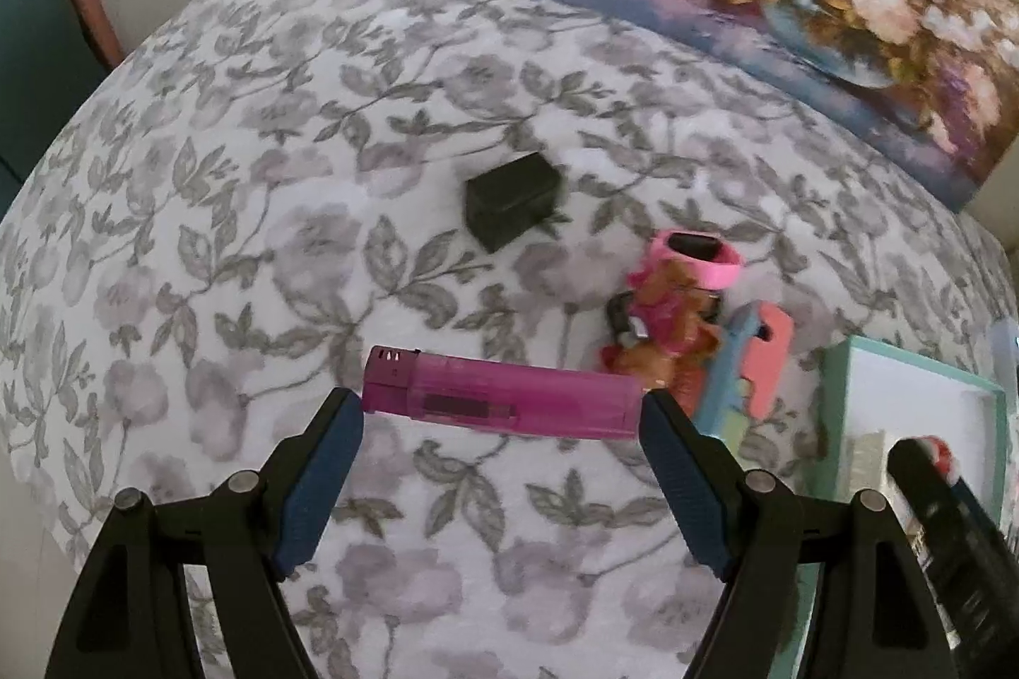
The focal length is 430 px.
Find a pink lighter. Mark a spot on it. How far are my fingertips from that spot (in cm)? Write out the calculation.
Where the fingertips would meet: at (496, 392), depth: about 13.1 cm
Pink lighter: at (422, 386), depth: about 11.1 cm
Ahead = object depth - fingertip depth = 11.1 - 13.1 = -2.0 cm
Right of the fingertips: about -2.0 cm
Down from the fingertips: about -0.7 cm
Total distance = sqrt(ahead^2 + right^2 + down^2) = sqrt((-2.0)^2 + (-2.0)^2 + (-0.7)^2) = 2.9 cm
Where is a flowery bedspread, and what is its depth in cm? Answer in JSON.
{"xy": [245, 213], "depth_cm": 26.3}
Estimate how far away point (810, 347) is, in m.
0.234
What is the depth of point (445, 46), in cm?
34.3
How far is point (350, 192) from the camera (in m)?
0.270
